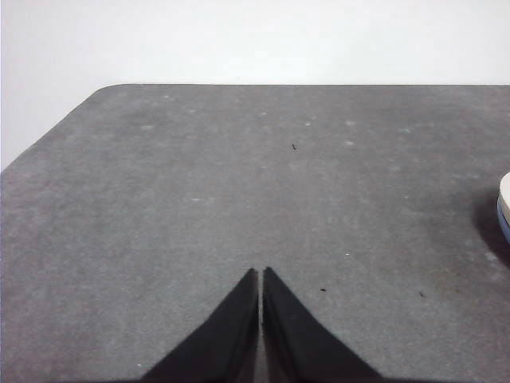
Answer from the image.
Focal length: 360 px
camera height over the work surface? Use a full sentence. The lens's height over the work surface is 21 cm.
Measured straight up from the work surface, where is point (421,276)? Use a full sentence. Relative to the work surface, the height of point (421,276) is 0 cm.
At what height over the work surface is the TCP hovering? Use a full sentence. To bring its tips level with the work surface, the hand must descend 12 cm.
